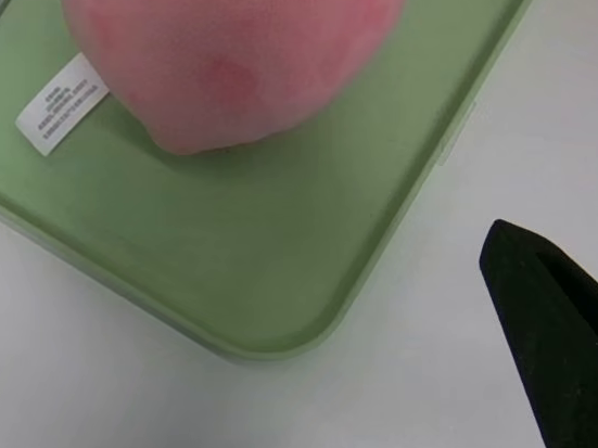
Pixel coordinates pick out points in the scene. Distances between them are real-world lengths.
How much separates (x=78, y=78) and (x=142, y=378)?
12.6 cm

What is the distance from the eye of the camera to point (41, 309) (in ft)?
0.93

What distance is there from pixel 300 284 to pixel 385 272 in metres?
0.03

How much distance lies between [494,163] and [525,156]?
0.041ft

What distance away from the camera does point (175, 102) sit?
252 mm

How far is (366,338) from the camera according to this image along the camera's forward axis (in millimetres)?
287

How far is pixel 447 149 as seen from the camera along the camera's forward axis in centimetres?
30.6

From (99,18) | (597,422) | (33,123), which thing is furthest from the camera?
(33,123)

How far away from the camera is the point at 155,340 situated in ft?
0.93

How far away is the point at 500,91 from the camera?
31.3cm

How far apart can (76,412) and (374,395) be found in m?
0.12

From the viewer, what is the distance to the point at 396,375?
285 millimetres

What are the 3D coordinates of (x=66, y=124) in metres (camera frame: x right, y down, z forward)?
(-0.095, -0.042, 0.281)

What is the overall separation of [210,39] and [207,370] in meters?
0.13

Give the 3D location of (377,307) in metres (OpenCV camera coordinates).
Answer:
(0.030, 0.034, 0.290)

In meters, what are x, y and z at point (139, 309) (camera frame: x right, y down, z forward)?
(-0.066, 0.035, 0.285)

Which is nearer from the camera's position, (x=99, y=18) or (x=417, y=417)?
(x=99, y=18)

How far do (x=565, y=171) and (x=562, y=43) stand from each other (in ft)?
0.18

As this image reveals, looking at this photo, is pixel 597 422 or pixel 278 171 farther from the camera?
pixel 278 171

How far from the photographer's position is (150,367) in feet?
0.92

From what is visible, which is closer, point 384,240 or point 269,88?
point 269,88

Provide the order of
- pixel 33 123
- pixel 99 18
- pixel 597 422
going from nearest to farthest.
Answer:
pixel 597 422
pixel 99 18
pixel 33 123

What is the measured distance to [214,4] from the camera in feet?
0.76
